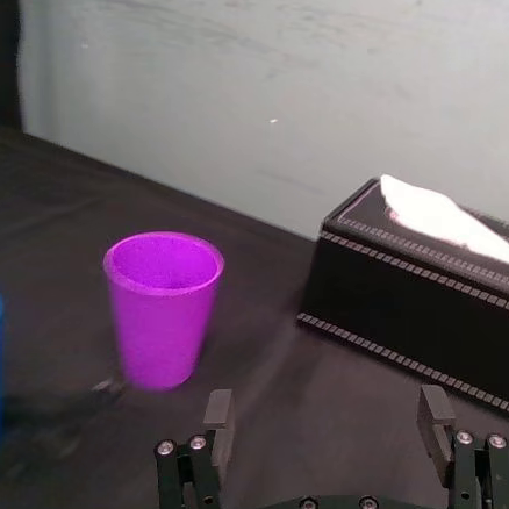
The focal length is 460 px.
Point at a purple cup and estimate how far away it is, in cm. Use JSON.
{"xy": [164, 305], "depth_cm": 23.8}
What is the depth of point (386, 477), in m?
0.262
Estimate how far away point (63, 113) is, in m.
0.917
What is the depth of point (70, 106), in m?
0.902
